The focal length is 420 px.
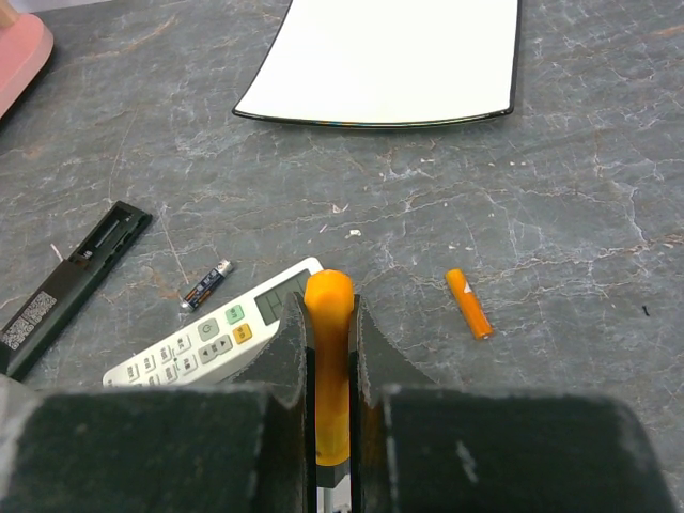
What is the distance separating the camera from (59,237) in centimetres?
34.3

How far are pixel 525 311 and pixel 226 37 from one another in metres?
0.401

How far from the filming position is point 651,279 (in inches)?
8.92

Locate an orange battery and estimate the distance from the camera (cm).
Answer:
(470,305), 23.2 cm

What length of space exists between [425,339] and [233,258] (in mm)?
144

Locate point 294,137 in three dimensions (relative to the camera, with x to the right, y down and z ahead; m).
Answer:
(-0.037, -0.098, 0.341)

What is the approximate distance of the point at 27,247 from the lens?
0.346m

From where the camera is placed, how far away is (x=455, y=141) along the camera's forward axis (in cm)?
30.3

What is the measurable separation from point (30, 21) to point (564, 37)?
581 millimetres

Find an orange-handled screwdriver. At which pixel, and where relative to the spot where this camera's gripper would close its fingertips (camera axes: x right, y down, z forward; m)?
(332, 364), offset (0.000, 0.015, -0.020)

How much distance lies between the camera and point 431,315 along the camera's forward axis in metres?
0.243

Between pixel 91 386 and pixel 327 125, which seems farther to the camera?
pixel 327 125

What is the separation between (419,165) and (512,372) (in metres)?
0.154

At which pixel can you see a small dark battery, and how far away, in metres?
[205, 284], 0.279 metres

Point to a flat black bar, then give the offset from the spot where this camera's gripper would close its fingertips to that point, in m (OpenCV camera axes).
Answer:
[70, 282], offset (-0.193, 0.000, 0.150)

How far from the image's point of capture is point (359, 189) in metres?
0.300

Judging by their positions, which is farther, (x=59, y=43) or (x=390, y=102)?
(x=59, y=43)

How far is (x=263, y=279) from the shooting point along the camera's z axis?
281mm

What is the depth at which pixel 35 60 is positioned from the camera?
0.460m

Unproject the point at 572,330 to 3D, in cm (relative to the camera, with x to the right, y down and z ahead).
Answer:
(12.5, 4.0, 22.3)

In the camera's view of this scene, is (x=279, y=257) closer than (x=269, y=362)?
No
